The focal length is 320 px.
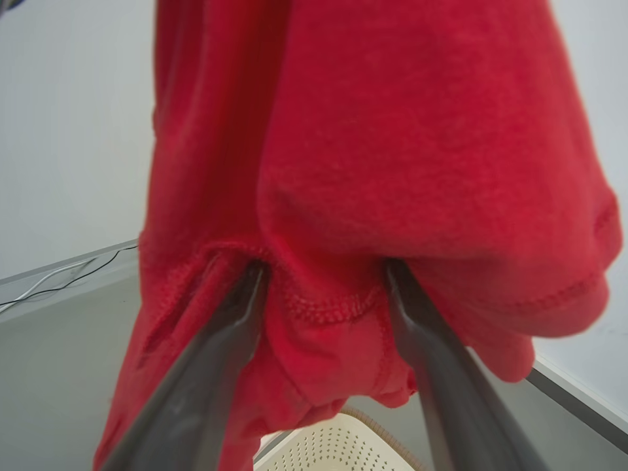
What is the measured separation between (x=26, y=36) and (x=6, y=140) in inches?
7.23

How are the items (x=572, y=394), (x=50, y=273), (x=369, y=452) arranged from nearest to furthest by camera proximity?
(x=369, y=452) < (x=572, y=394) < (x=50, y=273)

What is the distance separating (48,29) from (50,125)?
16.7cm

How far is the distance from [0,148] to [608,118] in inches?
38.67

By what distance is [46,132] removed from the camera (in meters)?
0.646

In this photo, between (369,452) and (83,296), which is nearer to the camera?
(369,452)

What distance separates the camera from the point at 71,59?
2.060 feet

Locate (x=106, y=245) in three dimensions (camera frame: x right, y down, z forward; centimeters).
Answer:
(-50.6, 2.5, 80.5)

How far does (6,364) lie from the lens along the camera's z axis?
57.6 cm

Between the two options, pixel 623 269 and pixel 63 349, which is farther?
pixel 63 349

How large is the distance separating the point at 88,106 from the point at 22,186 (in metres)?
0.203

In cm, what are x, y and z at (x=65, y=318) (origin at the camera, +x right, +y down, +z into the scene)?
(-53.9, 18.0, 70.1)

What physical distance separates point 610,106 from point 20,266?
108.8 centimetres

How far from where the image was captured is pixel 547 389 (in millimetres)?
556

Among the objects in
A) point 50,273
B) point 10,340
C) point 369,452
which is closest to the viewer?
point 369,452

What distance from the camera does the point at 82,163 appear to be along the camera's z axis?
0.712 metres

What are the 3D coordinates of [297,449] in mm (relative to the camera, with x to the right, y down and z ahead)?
(-22, 274, 386)

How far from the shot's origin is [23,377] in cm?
56.0

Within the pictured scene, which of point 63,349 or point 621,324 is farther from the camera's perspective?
point 63,349

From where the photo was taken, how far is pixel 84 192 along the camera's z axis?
73.4 cm

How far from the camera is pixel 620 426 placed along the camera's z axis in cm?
45.1

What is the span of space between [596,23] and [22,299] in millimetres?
1124

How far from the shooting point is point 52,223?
0.708 m
